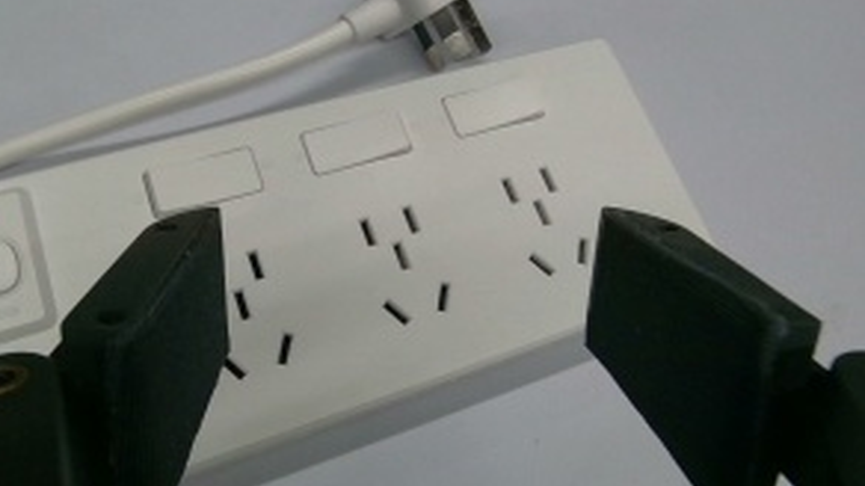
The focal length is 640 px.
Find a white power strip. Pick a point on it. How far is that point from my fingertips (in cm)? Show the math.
Where the fingertips would meet: pixel (425, 286), depth ≈ 11.2 cm
White power strip: pixel (413, 197), depth ≈ 17.9 cm
Ahead = object depth - fingertip depth = 17.9 - 11.2 = 6.7 cm
Right of the fingertips ≈ 0.3 cm
Down from the fingertips ≈ -2.1 cm
Total distance = sqrt(ahead^2 + right^2 + down^2) = sqrt(6.7^2 + 0.3^2 + (-2.1)^2) = 7.0 cm
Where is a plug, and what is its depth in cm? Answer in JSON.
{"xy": [416, 4], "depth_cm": 19.6}
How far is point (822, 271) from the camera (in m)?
0.217
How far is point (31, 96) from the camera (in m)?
0.201
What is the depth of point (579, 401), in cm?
19.2
